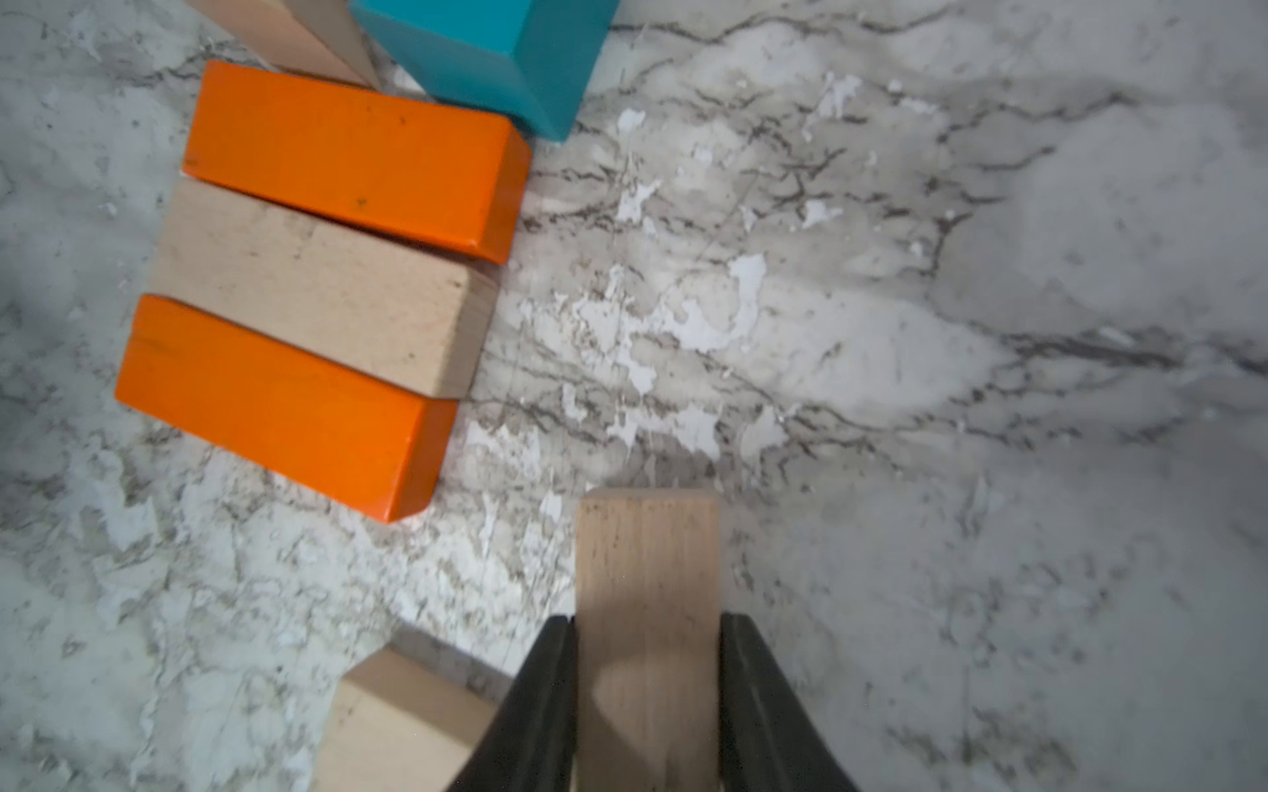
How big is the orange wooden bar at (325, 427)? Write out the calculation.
True size: about 8.6 cm
Edge pixels: (124, 356), (440, 468)
Size in pixels = sqrt((440 - 124)^2 + (468 - 356)^2) = 335 px
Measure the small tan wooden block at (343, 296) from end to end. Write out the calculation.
True size: about 8.8 cm
Edge pixels: (161, 235), (483, 343)
Size in pixels = sqrt((483 - 161)^2 + (343 - 235)^2) = 340 px
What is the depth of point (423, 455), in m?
0.104
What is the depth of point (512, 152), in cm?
10.1
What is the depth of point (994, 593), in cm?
9.2
